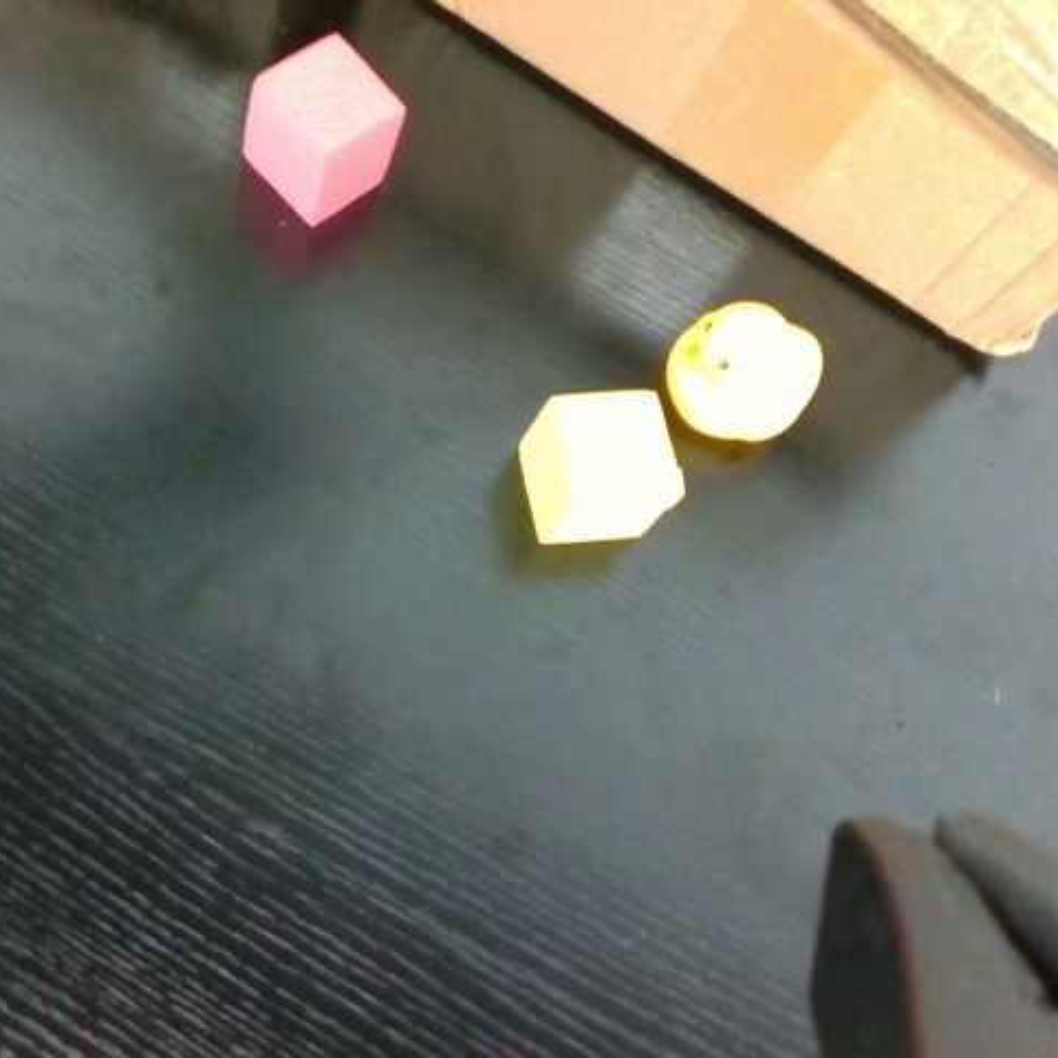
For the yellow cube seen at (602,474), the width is 5.1 centimetres.
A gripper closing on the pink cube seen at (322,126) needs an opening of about 5.0 centimetres.
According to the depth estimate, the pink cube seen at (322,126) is 42.7 centimetres from the camera.
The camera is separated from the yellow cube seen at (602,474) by 40.5 centimetres.
